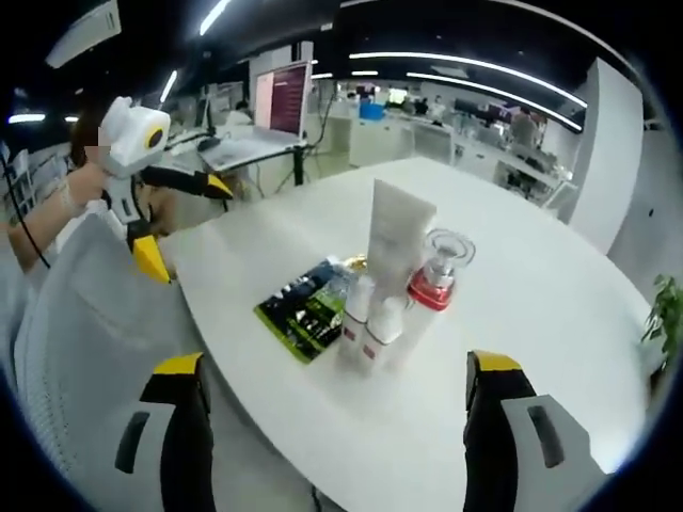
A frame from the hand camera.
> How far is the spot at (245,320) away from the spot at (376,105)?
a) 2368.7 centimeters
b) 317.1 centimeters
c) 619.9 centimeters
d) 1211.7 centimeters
b
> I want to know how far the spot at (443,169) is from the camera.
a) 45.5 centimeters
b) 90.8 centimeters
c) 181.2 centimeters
b
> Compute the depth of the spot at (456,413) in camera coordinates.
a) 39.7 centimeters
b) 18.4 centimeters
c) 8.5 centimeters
b
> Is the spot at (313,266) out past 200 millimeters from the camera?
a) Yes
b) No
a
